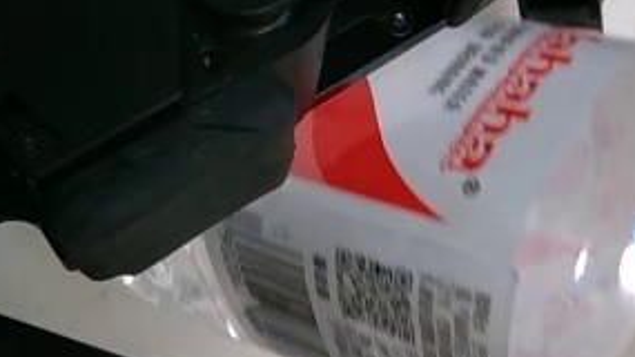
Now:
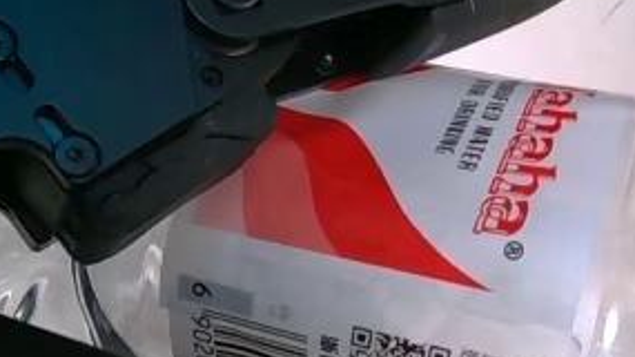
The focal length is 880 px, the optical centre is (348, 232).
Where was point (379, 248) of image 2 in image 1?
moved
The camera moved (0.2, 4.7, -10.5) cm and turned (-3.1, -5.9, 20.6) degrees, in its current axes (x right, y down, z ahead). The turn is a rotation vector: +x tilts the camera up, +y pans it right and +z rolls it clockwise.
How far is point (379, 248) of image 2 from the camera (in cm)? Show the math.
Same point in image 1: it moved, so can't triangulate
Depth by eye ≈ 9.3 cm
